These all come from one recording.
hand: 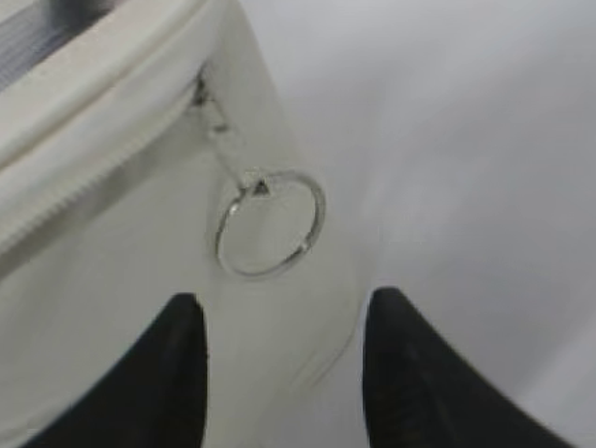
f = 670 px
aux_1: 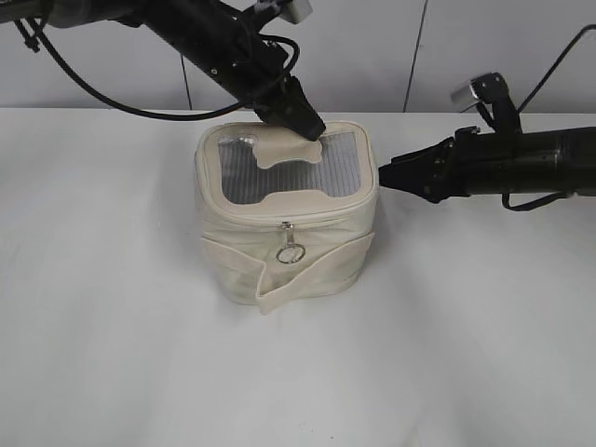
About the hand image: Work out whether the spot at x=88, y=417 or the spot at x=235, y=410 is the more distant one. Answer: spot at x=235, y=410
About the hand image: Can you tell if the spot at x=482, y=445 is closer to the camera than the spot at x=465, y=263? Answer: Yes.
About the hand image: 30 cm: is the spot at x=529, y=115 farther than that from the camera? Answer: No.
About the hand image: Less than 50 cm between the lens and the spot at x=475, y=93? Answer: Yes.
